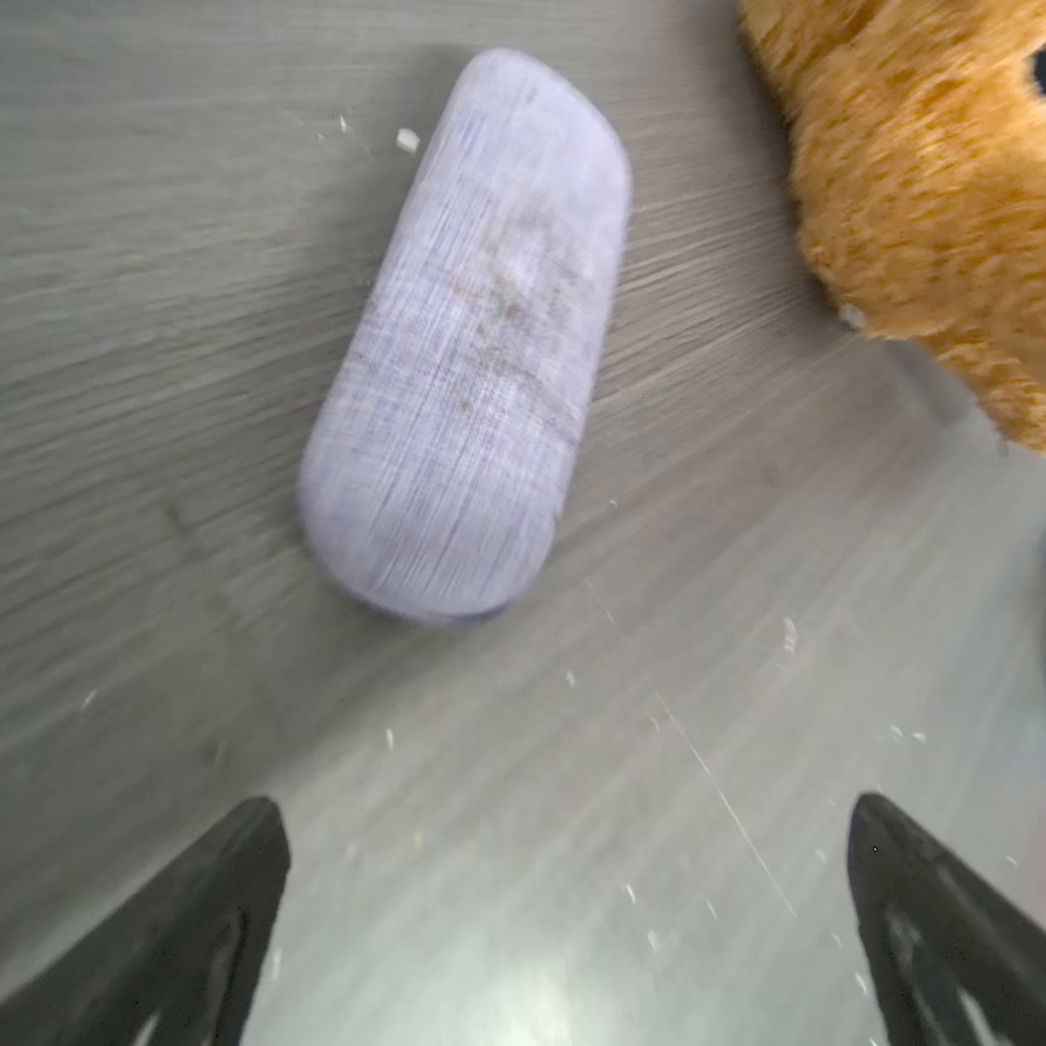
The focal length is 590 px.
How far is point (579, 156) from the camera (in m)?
0.17
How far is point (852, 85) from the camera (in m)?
0.24
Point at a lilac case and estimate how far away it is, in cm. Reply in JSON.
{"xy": [440, 455], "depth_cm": 12.2}
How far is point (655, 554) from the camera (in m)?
0.20
